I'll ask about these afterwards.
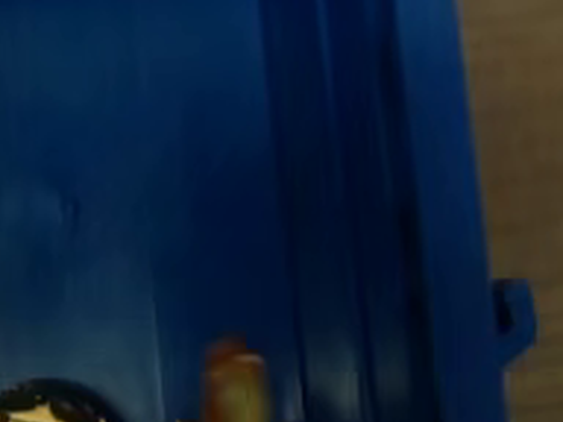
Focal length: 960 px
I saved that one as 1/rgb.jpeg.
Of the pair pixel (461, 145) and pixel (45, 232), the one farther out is pixel (45, 232).
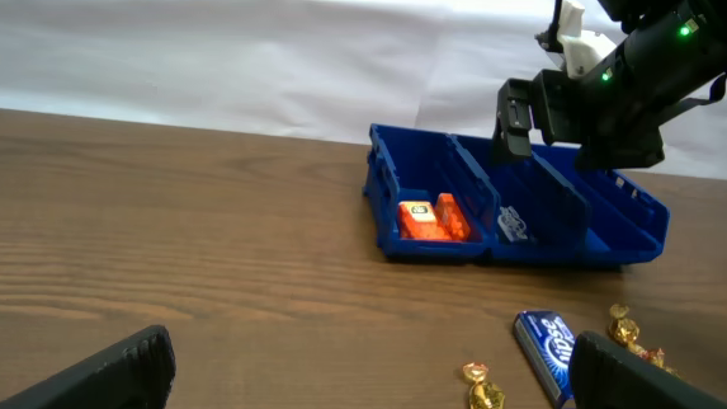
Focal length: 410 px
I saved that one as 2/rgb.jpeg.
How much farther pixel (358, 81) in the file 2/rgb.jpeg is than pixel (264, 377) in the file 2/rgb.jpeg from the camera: 30.0 centimetres.
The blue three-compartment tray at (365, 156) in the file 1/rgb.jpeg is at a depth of 12.4 centimetres.
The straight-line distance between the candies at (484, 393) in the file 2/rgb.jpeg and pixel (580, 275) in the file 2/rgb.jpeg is 22.4 centimetres.
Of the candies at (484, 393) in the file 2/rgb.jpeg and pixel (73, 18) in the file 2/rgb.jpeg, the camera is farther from pixel (73, 18) in the file 2/rgb.jpeg.
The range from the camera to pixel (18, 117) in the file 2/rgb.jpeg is 51.7 centimetres.
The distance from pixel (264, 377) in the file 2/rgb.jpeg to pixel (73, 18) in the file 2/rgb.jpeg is 49.7 centimetres.
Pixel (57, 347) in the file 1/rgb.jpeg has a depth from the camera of 17.3 centimetres.
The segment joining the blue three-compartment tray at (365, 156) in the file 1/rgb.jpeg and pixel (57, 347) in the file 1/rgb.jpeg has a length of 7.8 centimetres.
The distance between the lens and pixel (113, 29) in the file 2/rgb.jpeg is 50.5 centimetres.
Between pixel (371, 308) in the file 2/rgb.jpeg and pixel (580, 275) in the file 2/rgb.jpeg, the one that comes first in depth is pixel (371, 308) in the file 2/rgb.jpeg.
